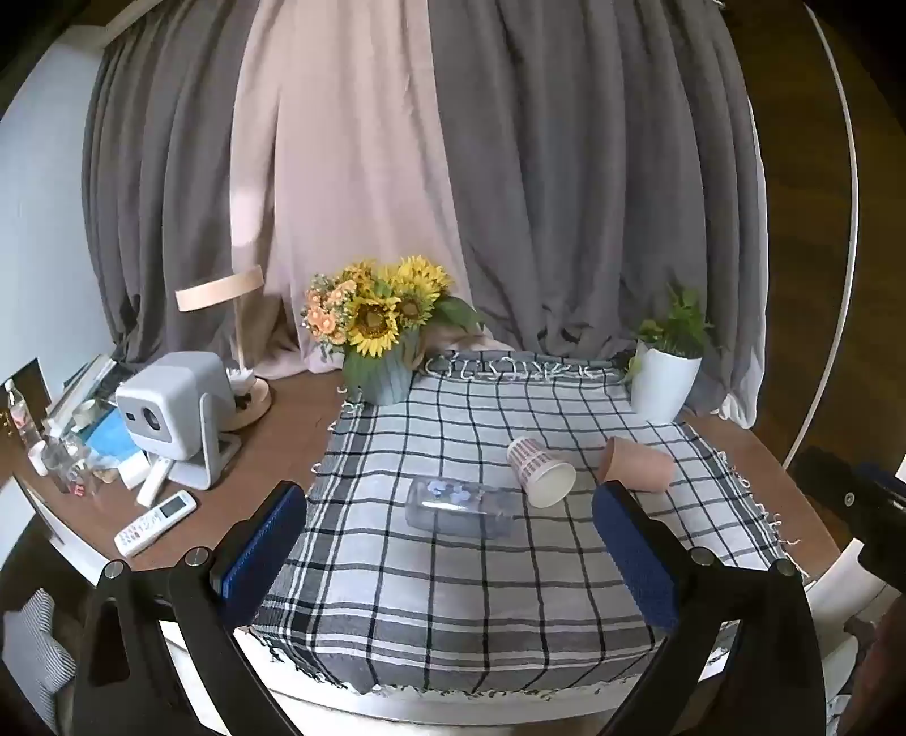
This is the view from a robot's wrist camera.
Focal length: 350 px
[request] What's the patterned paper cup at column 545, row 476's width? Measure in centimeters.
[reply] 6.3 centimeters
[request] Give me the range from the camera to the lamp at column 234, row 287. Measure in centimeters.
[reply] 48.8 centimeters
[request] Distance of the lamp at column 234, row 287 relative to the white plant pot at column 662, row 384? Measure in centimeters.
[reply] 78.3 centimeters
